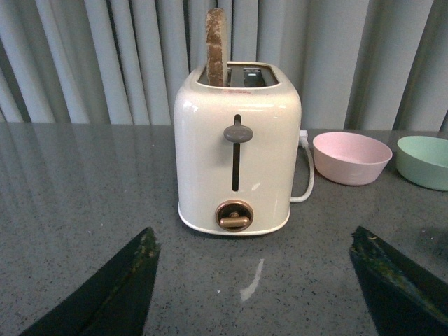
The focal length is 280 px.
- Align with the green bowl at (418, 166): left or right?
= right
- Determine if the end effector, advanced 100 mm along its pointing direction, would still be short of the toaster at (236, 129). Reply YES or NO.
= YES
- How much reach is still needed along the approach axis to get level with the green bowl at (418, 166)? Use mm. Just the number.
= 283
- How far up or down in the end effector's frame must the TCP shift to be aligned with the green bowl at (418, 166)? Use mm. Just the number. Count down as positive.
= 129
